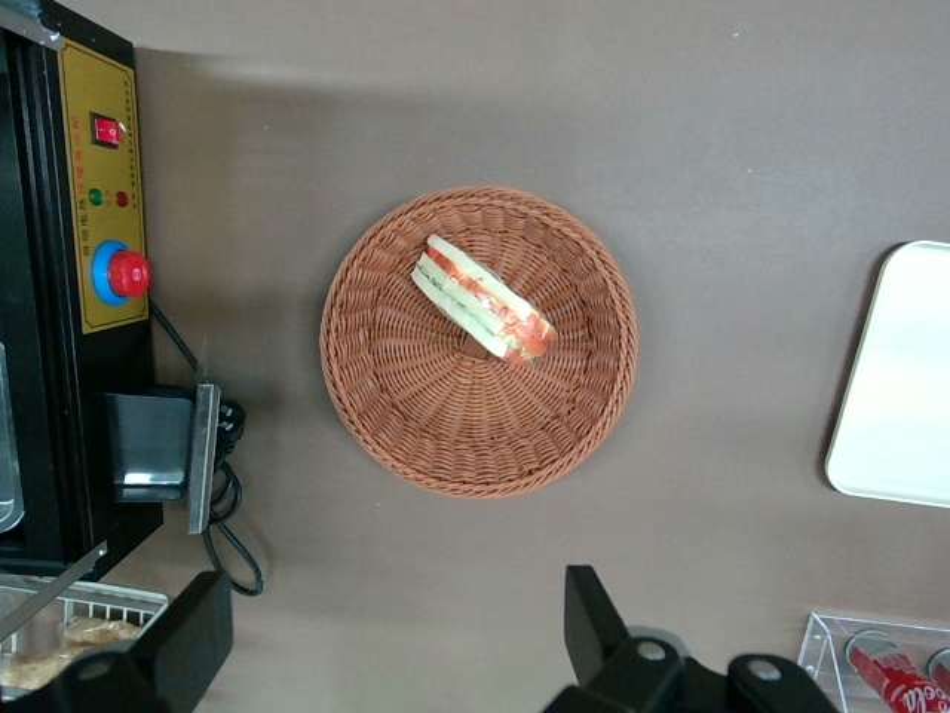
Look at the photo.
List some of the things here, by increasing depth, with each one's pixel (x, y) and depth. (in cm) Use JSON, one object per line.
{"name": "wrapped sandwich", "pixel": [503, 323], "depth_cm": 45.7}
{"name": "black machine", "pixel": [91, 449], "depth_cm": 50.6}
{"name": "wicker basket", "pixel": [423, 400], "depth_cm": 58.7}
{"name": "white tray", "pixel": [891, 438], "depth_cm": 59.6}
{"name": "red soda can", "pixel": [885, 667], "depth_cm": 60.8}
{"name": "packaged bread", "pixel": [82, 630], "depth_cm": 65.4}
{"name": "clear plastic bin", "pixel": [823, 655], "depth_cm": 65.6}

